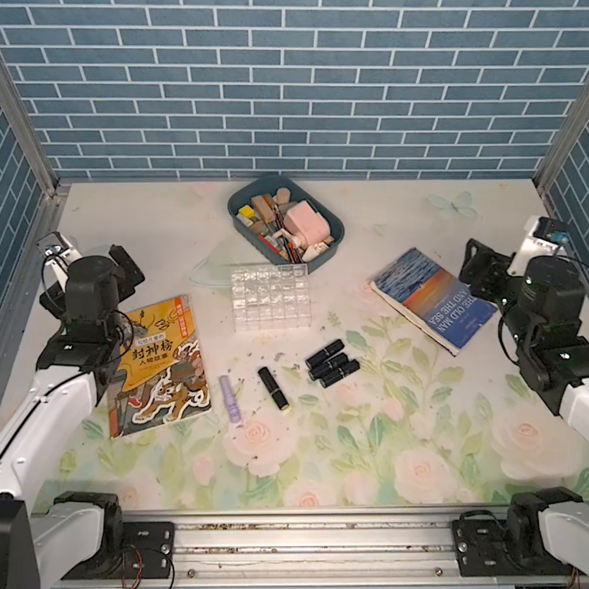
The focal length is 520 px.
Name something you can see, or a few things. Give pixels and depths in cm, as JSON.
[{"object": "black lipstick gold band", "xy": [280, 399], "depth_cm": 89.7}, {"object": "teal plastic storage bin", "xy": [279, 217], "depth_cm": 111.7}, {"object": "pink compact in bin", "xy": [301, 220], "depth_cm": 106.8}]
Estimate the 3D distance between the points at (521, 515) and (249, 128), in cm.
85.1
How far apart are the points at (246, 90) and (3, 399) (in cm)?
73.3
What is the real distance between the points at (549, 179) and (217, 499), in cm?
102.2
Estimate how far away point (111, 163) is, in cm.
123.9
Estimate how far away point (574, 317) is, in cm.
60.8
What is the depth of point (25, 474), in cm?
45.5
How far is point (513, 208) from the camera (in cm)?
121.1
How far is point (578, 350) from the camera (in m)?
0.62
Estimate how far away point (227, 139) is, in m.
1.18
